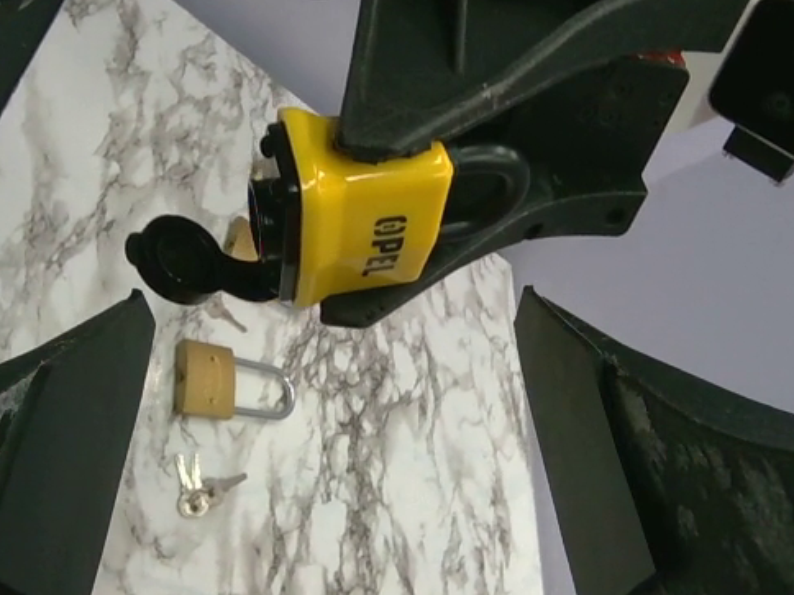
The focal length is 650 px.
Input: Do we move right or left to line up with the brass padlock at pixel (205,366)?
Output: left
Input: Given the gripper's current pointing direction, how far ahead of the fingertips is the brass padlock at pixel (205,366)? In centimetres, please. Number only.
Output: 15.8
